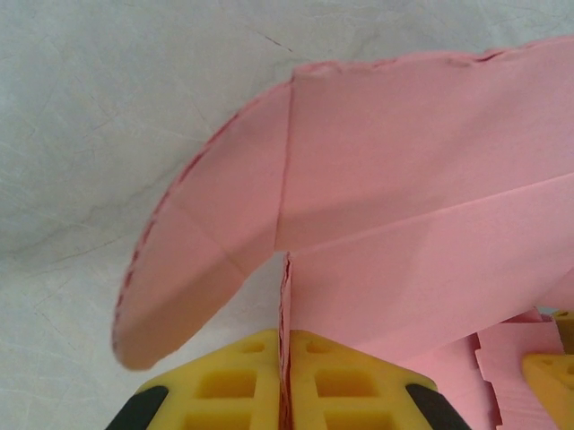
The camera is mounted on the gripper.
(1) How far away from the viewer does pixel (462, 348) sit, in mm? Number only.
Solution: 201
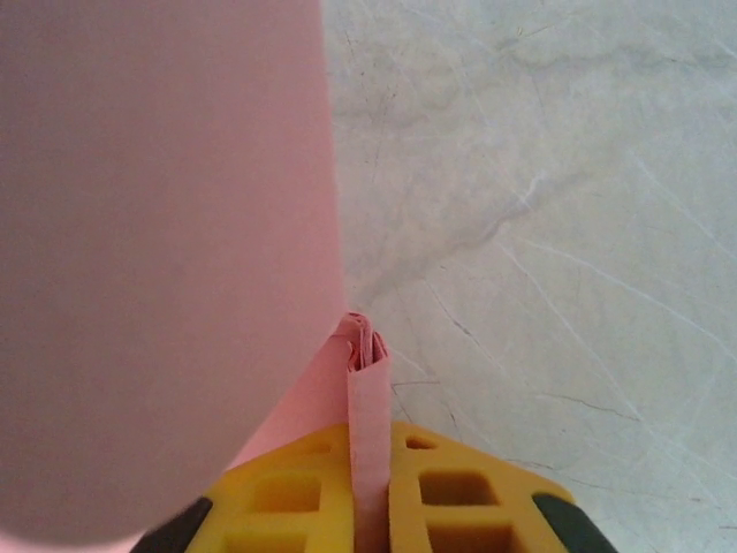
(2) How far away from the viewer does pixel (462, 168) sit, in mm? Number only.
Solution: 105
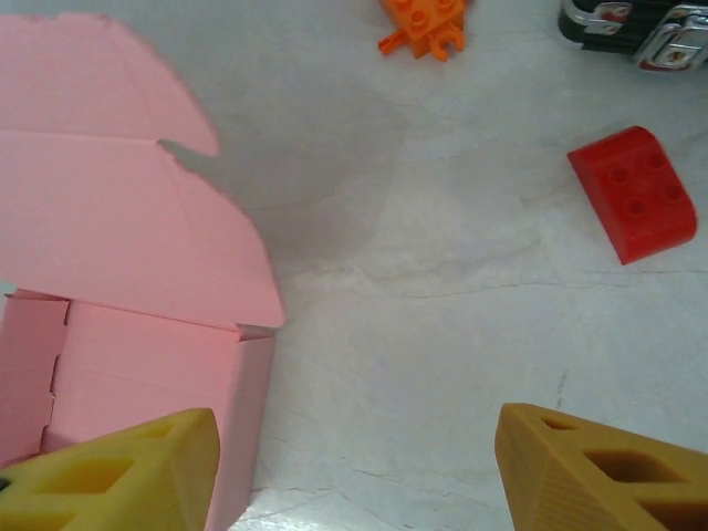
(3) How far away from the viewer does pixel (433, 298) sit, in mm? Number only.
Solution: 235
